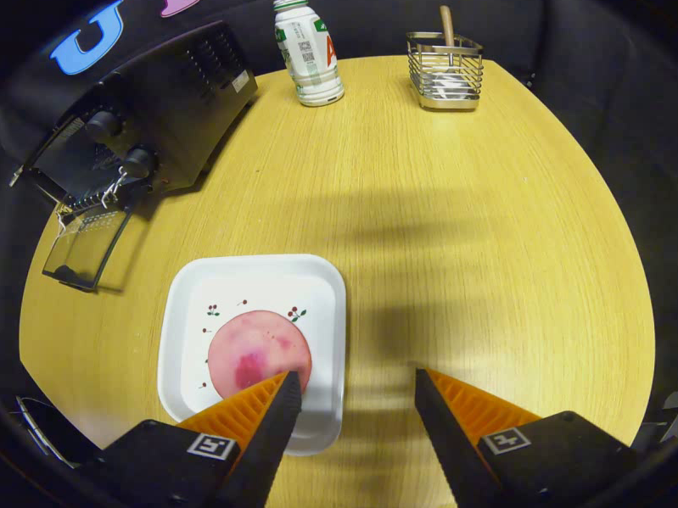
deeper object, the spot at 375,134 vs the table at pixel 453,226: the spot at 375,134
sensor-to-black toaster oven at pixel 164,112 distance: 19.7 cm
straight-line distance the white square plate at pixel 182,345 to the black toaster oven at pixel 164,112: 25.2 cm
the table at pixel 453,226 distance from the spot at 375,134: 14.8 cm
nearer of the white square plate at pixel 182,345 and the spot at 265,107: the white square plate at pixel 182,345
far object the spot at 403,457 vs the spot at 228,252: the spot at 228,252
which farther the spot at 316,147 or the spot at 179,279: the spot at 316,147
the spot at 129,276 depth from viewpoint: 26.5 cm
